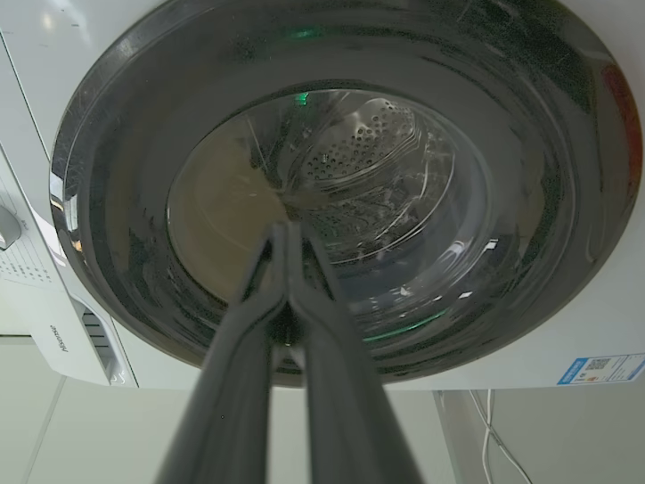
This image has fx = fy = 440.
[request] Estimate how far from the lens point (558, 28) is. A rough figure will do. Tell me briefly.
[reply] Somewhere near 0.29 m.
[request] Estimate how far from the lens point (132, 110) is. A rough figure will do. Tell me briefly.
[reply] Somewhere near 0.29 m.
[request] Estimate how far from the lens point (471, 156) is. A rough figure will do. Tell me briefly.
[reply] Somewhere near 0.37 m.
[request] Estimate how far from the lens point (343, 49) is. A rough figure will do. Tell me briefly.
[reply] Somewhere near 0.27 m.
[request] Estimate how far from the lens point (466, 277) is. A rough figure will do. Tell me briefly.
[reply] Somewhere near 0.47 m.
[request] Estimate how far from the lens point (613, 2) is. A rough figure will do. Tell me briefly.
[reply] Somewhere near 0.31 m.
